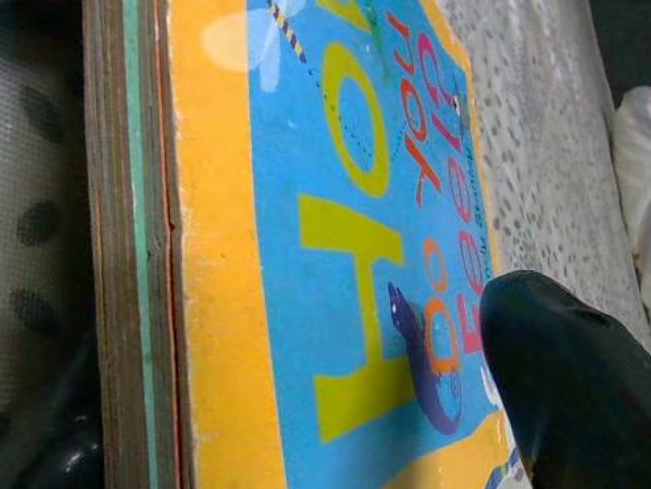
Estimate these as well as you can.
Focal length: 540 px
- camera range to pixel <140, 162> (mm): 63
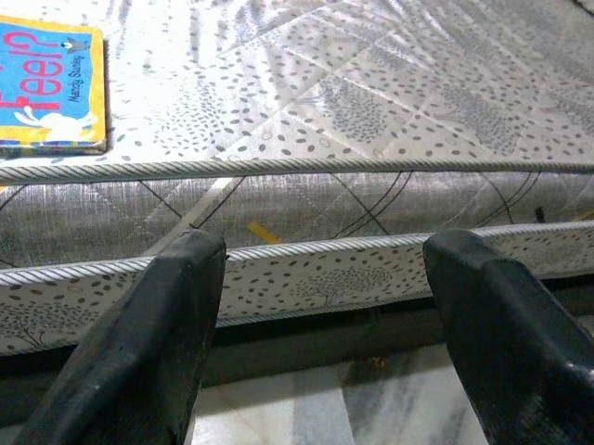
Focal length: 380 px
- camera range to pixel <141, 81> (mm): 336
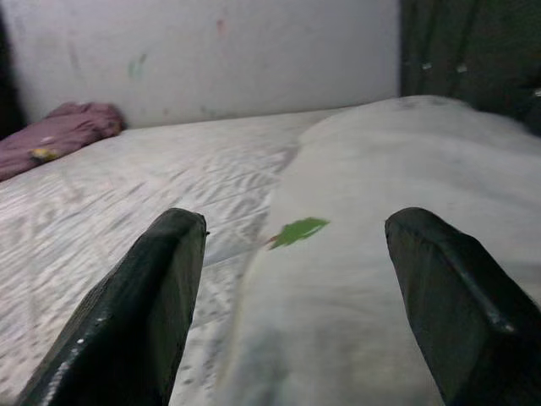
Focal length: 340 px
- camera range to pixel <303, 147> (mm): 455
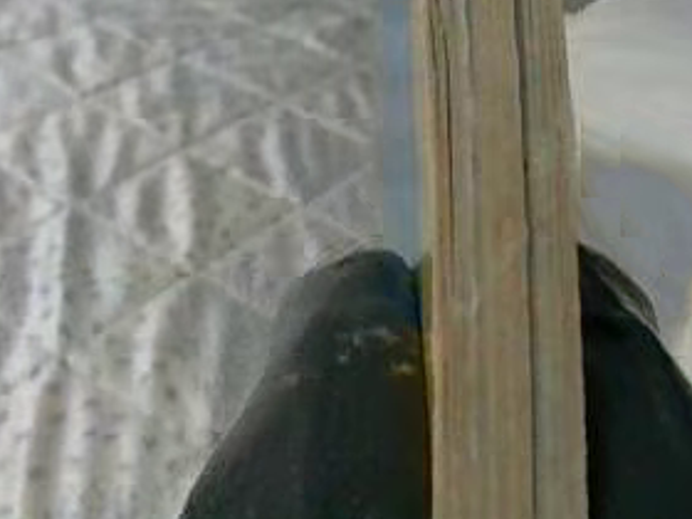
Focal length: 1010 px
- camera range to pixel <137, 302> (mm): 561
